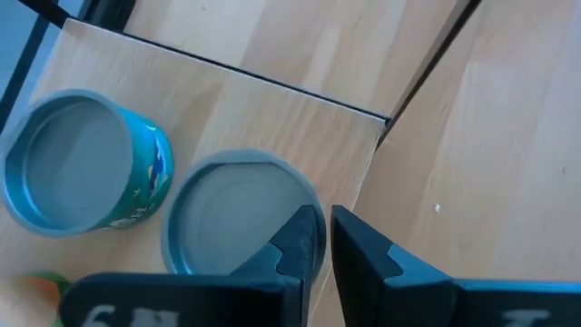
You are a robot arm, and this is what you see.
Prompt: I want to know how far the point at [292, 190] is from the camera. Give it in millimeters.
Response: 125mm, roughly.

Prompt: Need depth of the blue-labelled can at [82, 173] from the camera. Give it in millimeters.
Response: Approximately 131mm.

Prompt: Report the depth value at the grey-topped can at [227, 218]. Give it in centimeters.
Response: Estimated at 13.0cm.

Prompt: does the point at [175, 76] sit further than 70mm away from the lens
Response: Yes.

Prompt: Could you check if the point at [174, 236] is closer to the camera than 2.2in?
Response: No.

